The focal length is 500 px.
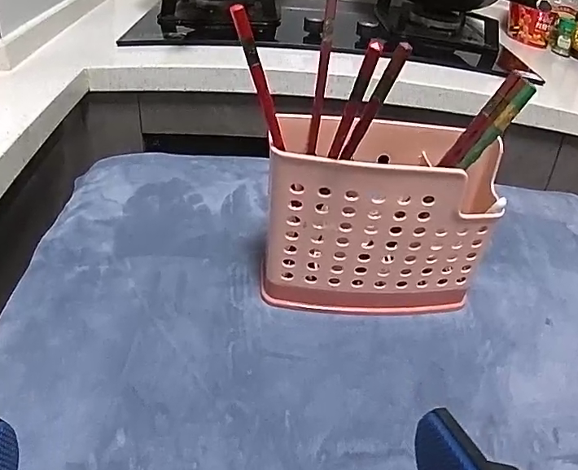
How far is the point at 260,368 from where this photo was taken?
36.7 centimetres

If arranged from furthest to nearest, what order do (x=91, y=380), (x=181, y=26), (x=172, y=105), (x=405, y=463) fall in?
(x=181, y=26) > (x=172, y=105) > (x=91, y=380) > (x=405, y=463)

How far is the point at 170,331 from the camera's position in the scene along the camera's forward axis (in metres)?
0.386

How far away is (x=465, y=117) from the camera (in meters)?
0.758

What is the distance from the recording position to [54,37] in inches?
32.32

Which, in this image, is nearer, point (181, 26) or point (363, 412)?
point (363, 412)

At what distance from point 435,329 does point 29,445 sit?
334 mm

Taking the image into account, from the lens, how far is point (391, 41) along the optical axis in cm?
86.6

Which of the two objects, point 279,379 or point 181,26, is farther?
point 181,26

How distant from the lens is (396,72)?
283 mm

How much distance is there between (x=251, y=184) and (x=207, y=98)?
0.831 ft

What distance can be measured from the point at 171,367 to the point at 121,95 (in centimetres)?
51.8

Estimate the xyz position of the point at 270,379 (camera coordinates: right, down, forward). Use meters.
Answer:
(-0.012, 0.106, 0.359)

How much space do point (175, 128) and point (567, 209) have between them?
59.1 cm

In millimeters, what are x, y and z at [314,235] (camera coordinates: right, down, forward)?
(19, 0, 375)

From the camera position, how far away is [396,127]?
38.1 cm

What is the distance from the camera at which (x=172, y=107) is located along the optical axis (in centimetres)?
74.8

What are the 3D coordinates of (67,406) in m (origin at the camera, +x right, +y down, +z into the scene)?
(-0.158, 0.124, 0.320)

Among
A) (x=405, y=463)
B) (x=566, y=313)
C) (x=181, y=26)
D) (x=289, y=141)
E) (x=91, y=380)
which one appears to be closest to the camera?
(x=405, y=463)

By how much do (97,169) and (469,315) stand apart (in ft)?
1.432

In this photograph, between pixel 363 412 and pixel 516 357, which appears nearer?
pixel 363 412

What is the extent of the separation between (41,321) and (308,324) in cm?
22.3

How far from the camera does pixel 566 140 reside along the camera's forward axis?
2.544 ft
